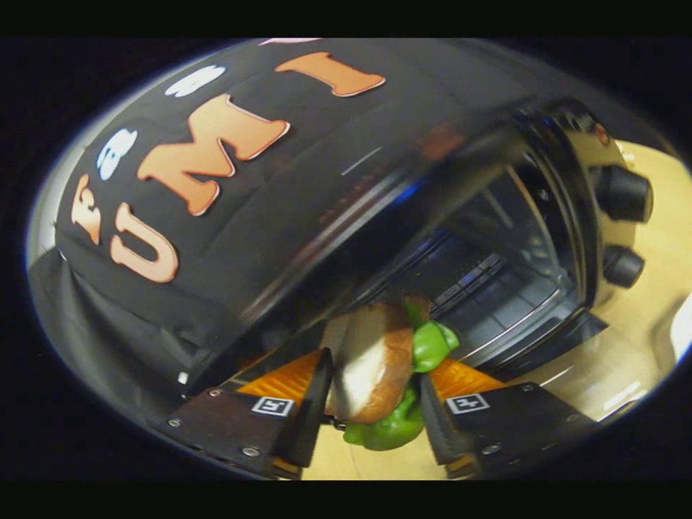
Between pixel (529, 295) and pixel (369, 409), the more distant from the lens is pixel (529, 295).
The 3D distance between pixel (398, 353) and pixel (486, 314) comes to 5.2 inches.
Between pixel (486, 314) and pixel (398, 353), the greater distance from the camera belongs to pixel (486, 314).
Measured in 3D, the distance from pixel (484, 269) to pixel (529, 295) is 2.3 inches.
